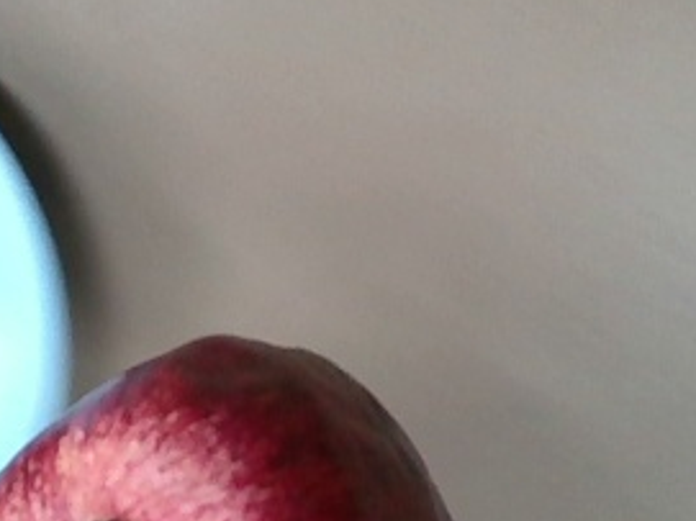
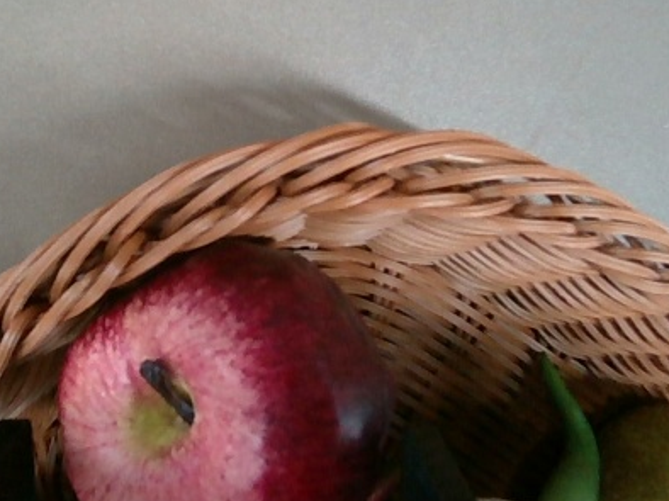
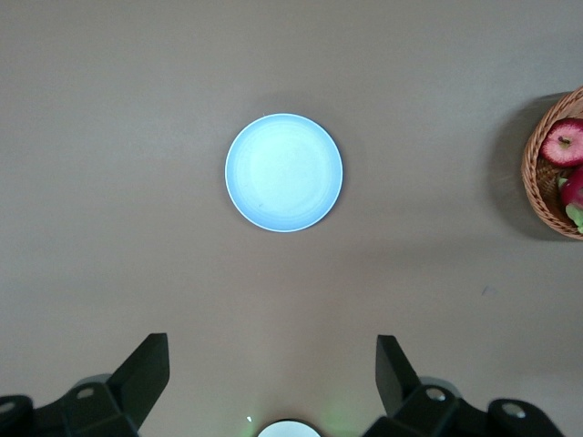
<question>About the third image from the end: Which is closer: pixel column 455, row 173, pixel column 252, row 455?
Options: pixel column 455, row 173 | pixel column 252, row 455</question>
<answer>pixel column 252, row 455</answer>
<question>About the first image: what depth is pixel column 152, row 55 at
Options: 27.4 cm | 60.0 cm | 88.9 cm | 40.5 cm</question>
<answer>27.4 cm</answer>
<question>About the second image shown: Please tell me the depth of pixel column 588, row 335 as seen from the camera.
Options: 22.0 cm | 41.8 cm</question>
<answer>22.0 cm</answer>
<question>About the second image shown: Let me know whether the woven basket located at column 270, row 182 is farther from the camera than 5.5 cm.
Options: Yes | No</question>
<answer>Yes</answer>
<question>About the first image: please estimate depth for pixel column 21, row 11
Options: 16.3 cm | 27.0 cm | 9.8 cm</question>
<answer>27.0 cm</answer>
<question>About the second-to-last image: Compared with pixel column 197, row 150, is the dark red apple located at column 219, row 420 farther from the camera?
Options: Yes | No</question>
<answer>No</answer>
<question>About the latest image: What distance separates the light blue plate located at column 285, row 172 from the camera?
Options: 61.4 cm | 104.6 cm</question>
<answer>61.4 cm</answer>
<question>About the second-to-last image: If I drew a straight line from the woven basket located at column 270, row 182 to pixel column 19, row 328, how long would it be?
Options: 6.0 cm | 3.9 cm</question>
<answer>6.0 cm</answer>
